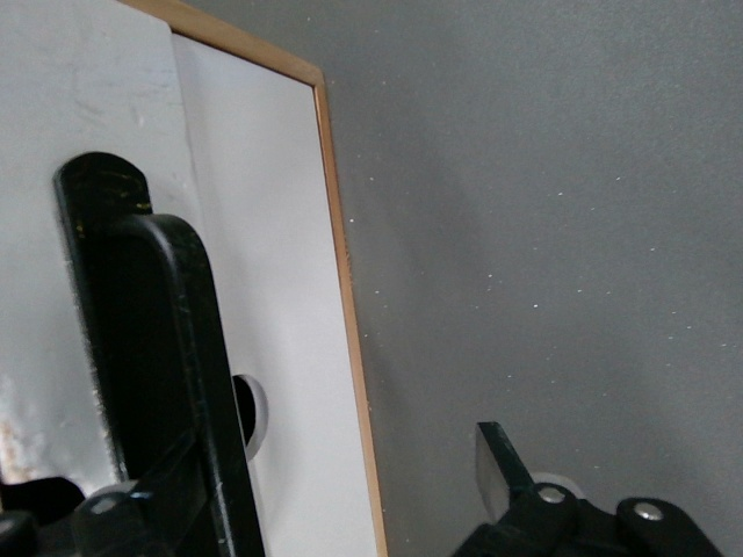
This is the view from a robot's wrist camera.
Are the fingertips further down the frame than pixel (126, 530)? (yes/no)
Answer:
No.
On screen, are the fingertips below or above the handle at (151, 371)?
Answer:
Below.
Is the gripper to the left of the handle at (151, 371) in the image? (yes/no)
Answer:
No.
